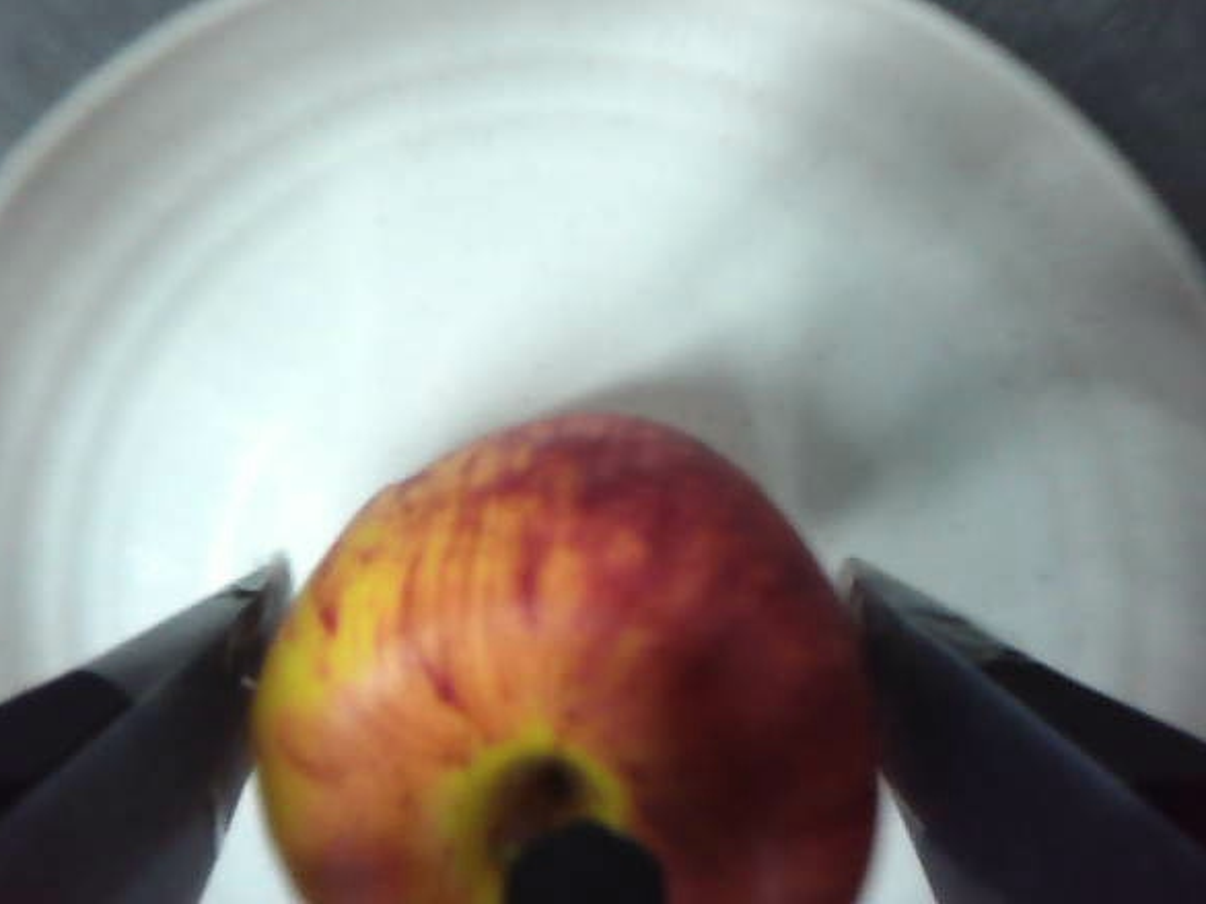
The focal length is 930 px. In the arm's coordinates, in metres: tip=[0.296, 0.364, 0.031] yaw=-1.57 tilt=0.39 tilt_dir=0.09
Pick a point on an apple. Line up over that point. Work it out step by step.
Apple: at (575, 659)
Spot straight below the gripper: (569, 586)
Gap right in the picture ≈ 0.002 m
Gap up in the picture ≈ 0.003 m
Picture right, in the arm's axes = (cos(yaw), sin(yaw)) = (cos(-1.57), sin(-1.57)) = (0.001, -1.000)
Picture up, in the arm's axes = (-sin(yaw), cos(yaw)) = (1.000, 0.001)
Move = gap right × picture right + gap up × picture up = 0.002 × (0.001, -1.000) + 0.003 × (1.000, 0.001) = (0.003, -0.002) m
Goal = tip + move = (0.296, 0.364) + (0.003, -0.002) = (0.299, 0.362) m
Length of the move = √(0.003² + (-0.002)²) = 0.004 m
Lined up to begin with (within 0.02 m)? 0.004 < 0.02, so yes
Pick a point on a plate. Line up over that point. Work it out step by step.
Plate: at (204, 227)
Spot straight below the gripper: (569, 586)
Gap right in the picture ≈ -0.054 m
Gap up in the picture ≈ 0.052 m
Picture right, in the arm's axes = (cos(yaw), sin(yaw)) = (cos(-1.57), sin(-1.57)) = (0.001, -1.000)
Picture up, in the arm's axes = (-sin(yaw), cos(yaw)) = (1.000, 0.001)
Move = gap right × picture right + gap up × picture up = -0.054 × (0.001, -1.000) + 0.052 × (1.000, 0.001) = (0.052, 0.054) m
Goal = tip + move = (0.296, 0.364) + (0.052, 0.054) = (0.348, 0.418) m
Length of the move = √(0.052² + 0.054²) = 0.075 m
Lined up to begin with (within 0.02 m)? 0.075 ≥ 0.02, so no
